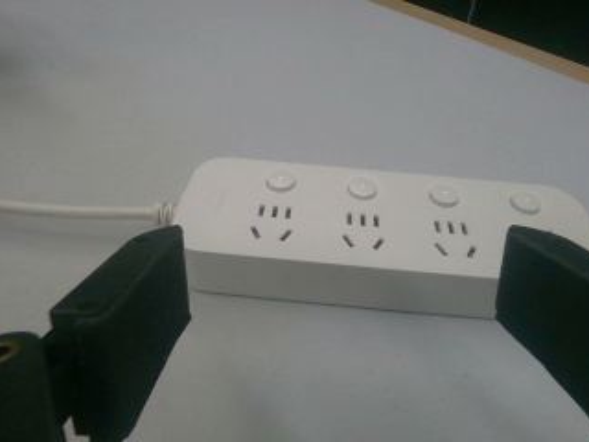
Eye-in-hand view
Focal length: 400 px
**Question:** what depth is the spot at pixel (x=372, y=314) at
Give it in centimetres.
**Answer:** Roughly 19.0 cm from the viewpoint.

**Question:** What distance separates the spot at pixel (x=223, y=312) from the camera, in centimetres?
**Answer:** It's 18.6 cm away.

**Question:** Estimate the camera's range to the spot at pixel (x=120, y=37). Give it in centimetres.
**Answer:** Around 39.9 cm.

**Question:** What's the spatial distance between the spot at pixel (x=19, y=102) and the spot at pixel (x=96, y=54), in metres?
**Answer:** Best guess: 0.094 m.

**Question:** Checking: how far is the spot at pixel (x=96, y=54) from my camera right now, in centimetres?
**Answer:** It's 37.0 cm away.

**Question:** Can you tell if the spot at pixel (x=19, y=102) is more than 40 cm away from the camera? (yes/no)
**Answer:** No

